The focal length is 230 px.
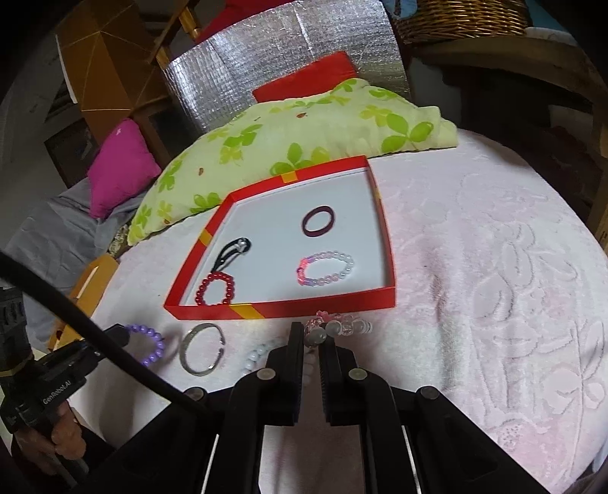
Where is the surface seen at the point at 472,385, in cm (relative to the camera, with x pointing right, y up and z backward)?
(11.9, -8.6, -12.3)

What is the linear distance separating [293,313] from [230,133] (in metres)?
0.51

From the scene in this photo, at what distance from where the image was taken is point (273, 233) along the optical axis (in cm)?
31.6

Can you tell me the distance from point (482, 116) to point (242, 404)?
109.7cm

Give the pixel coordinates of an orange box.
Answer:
(91, 281)

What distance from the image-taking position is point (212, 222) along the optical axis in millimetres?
371

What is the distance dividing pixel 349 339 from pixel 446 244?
0.14 metres

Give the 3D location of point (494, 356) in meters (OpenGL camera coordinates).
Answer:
(0.145, -0.069, -0.129)

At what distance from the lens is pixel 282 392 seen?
73 mm

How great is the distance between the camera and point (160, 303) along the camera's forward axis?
32.2cm

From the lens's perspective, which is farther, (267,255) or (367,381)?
(267,255)

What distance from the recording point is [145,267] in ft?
1.43

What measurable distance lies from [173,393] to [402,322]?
0.577 feet

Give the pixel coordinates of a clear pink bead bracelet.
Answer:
(339, 327)

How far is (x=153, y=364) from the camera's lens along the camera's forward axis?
237 millimetres

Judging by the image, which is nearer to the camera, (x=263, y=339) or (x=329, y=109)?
(x=263, y=339)

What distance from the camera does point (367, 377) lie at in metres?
0.07

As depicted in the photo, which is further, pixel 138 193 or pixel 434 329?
pixel 138 193

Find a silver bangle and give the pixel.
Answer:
[201, 353]

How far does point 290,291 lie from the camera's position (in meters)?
0.24
